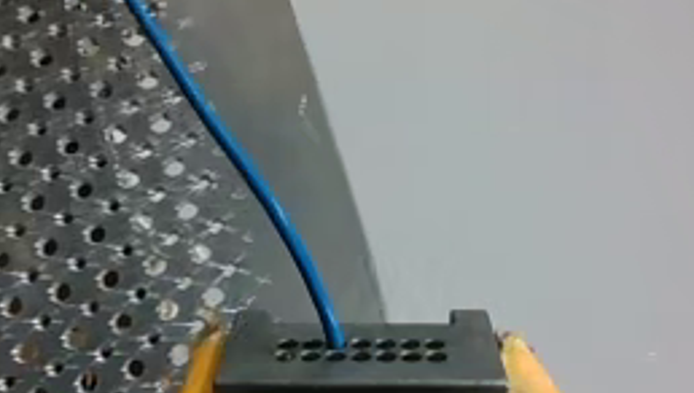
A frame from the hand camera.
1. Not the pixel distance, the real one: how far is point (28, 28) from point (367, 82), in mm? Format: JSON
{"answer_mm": 151}
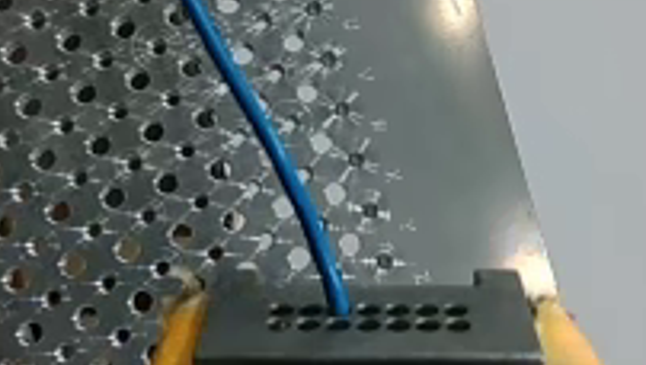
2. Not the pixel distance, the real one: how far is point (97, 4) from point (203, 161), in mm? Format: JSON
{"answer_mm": 70}
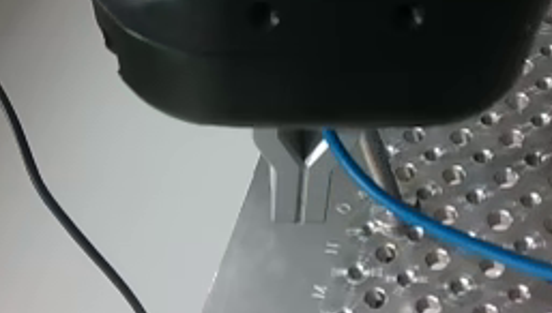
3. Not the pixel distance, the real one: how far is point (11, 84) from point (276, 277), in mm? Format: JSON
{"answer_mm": 1643}
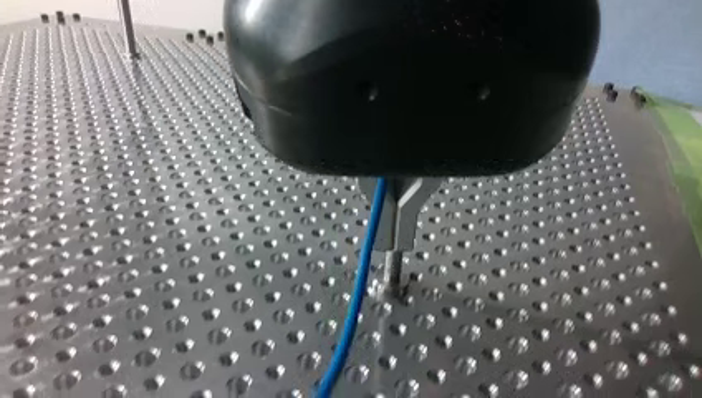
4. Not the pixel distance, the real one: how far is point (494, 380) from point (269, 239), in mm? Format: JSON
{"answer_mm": 137}
